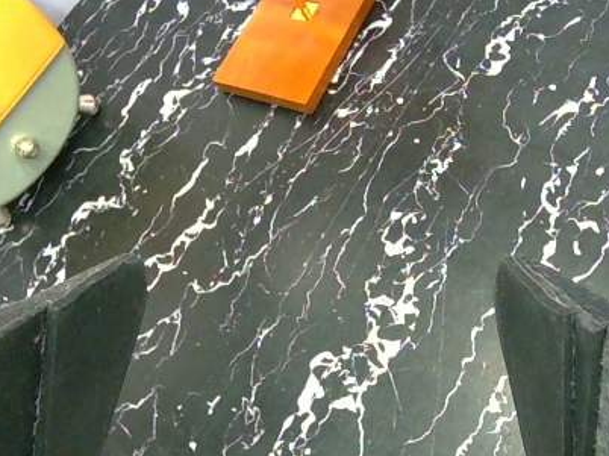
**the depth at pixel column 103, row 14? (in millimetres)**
771 millimetres.

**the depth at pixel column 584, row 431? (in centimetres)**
9.6 centimetres.

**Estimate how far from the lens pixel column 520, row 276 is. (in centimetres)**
12.7 centimetres.

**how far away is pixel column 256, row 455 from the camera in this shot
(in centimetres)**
46.8 centimetres.

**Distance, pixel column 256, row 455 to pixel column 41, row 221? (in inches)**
14.1 inches.

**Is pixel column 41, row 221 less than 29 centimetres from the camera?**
No.

